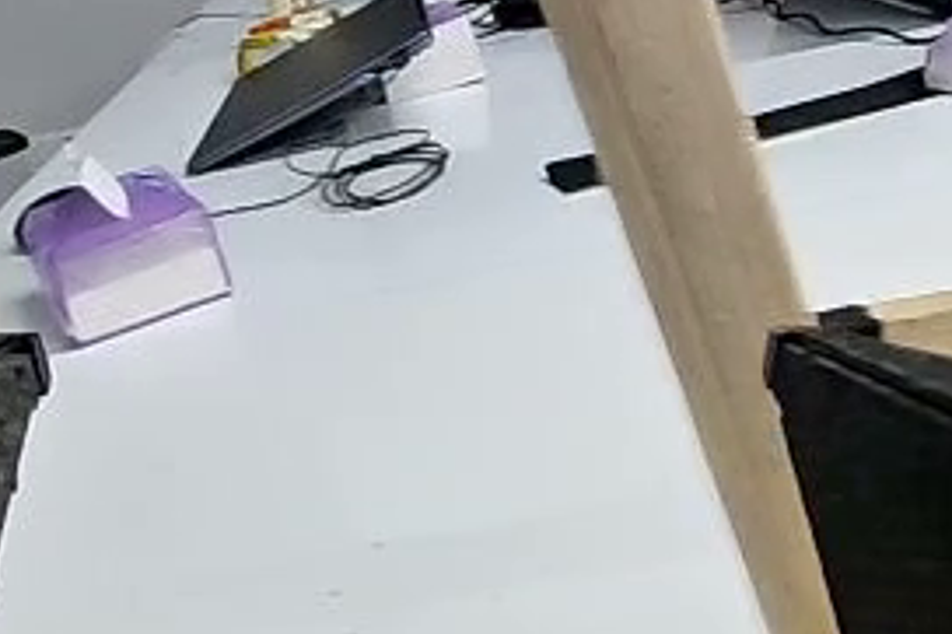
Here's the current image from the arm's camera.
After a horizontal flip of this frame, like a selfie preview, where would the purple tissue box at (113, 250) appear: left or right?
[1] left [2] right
[2]
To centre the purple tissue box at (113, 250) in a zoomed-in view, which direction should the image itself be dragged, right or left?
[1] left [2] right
[2]
